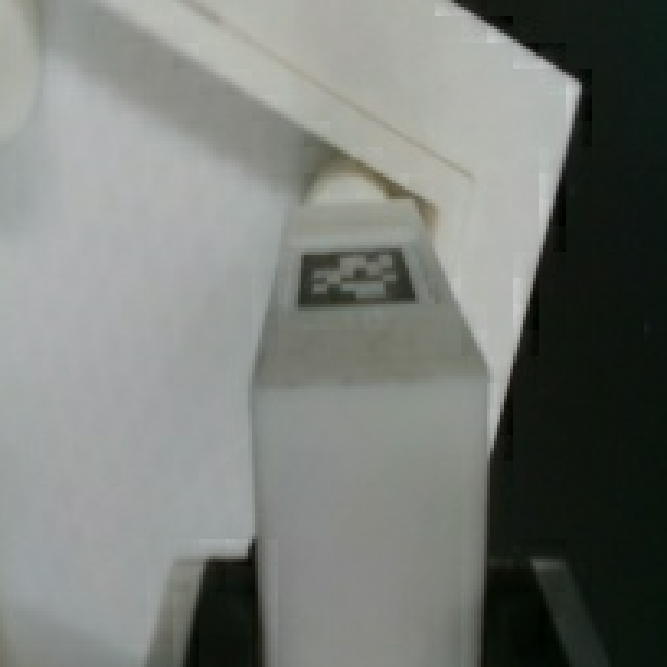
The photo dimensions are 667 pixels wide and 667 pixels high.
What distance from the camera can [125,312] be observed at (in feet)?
0.559

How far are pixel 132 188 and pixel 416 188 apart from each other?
0.090m

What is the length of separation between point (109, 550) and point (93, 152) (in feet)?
0.260

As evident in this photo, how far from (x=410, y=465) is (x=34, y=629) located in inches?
7.08

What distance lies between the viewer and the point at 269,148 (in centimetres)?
16.0

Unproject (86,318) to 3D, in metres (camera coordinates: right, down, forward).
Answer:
(-0.081, -0.003, 0.171)

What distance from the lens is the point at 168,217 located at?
165 mm

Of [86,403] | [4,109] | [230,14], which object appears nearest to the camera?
[230,14]

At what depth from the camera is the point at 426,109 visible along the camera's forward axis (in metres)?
0.131

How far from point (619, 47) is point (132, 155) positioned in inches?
5.88

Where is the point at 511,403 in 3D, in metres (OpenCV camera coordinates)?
(0.059, 0.013, 0.173)

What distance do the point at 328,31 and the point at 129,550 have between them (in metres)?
0.126

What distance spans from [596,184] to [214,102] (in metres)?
0.119

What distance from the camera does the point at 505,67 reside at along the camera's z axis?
129 mm

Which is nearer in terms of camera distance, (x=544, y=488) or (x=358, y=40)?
(x=358, y=40)

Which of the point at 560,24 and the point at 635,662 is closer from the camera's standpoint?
the point at 560,24

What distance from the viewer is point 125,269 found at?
16.8 cm

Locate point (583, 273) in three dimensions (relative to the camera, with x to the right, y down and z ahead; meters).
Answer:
(0.080, -0.011, 0.165)

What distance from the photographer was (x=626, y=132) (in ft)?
0.518

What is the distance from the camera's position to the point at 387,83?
0.130 metres

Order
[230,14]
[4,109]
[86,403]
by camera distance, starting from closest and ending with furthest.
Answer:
1. [230,14]
2. [4,109]
3. [86,403]

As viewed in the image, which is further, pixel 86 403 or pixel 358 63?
pixel 86 403

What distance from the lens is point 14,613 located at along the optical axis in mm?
191
